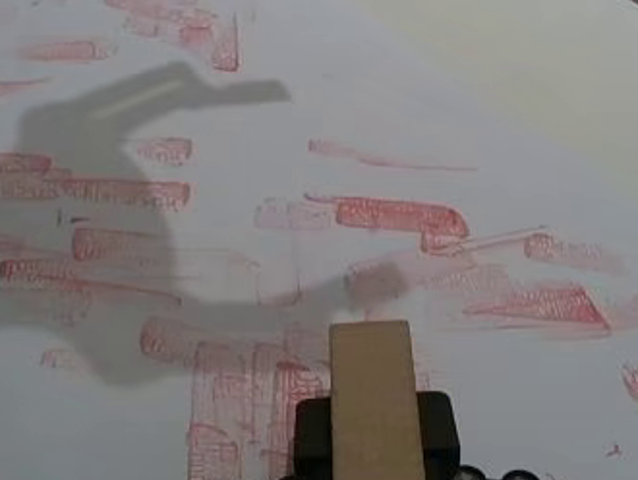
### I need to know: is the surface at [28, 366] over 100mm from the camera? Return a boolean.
true

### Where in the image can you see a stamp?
[374, 442]

